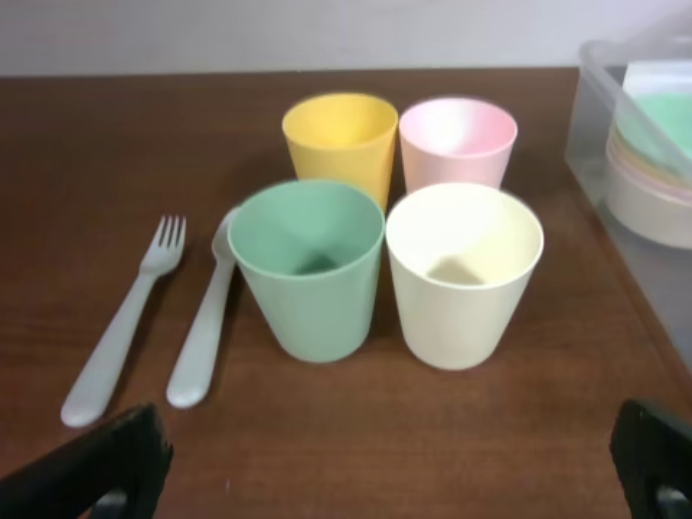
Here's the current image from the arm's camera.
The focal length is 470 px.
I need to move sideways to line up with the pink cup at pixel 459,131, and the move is 4.6 cm to the right.
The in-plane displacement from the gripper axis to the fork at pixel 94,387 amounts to 16.5 cm to the left and 10.1 cm down.
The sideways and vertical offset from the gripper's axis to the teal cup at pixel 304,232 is 5.4 cm to the left and 3.5 cm down.
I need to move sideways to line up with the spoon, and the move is 11.3 cm to the left.
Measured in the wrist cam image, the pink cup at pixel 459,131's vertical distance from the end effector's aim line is 0.7 cm up.
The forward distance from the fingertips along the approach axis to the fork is 12.7 cm.
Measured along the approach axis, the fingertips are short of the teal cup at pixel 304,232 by 18.7 cm.
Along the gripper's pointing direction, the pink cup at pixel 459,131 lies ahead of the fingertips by 27.6 cm.
